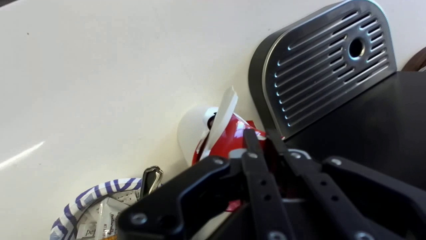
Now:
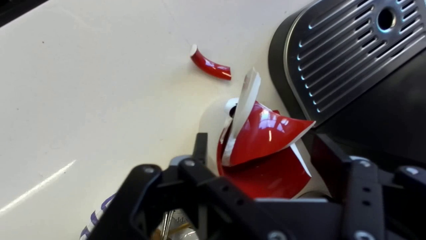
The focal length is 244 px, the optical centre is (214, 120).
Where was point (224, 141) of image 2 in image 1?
[200, 152]
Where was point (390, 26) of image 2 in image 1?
[359, 55]
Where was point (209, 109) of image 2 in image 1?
[188, 114]
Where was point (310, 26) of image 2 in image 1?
[289, 48]
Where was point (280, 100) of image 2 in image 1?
[256, 112]
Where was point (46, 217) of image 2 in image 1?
[16, 206]
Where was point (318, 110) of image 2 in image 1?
[288, 125]
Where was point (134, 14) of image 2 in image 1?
[124, 16]
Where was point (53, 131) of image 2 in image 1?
[31, 123]
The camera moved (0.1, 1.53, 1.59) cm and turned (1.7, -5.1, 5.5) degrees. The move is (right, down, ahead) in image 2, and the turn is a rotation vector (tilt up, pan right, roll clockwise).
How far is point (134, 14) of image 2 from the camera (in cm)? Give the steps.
In image 1: (124, 16)
Lens distortion: small
With the camera's turn undone = (124, 16) rotated by (-1.7, 5.1, -5.5) degrees = (140, 35)
Parallax in y = 35 - 14 = 21 px
Pixels from centre = 35 - 120 = -85 px
Depth = (focal length * move down - pixels from centre * move ahead) / parallax = (244 * 1.53 - (-85) * 1.59) / 21 = (373.32 - (-135.15)) / 21 = 508.47 / 21 = 24.2 cm
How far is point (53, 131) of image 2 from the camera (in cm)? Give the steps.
In image 1: (31, 123)
Lens distortion: small
With the camera's turn undone = (31, 123) rotated by (-1.7, 5.1, -5.5) degrees = (64, 145)
Parallax in y = 145 - 131 = 14 px
Pixels from centre = 145 - 120 = 25 px
Depth = (focal length * move down - pixels from centre * move ahead) / parallax = (244 * 1.53 - 25 * 1.59) / 14 = (373.32 - 39.75) / 14 = 333.57 / 14 = 23.8 cm
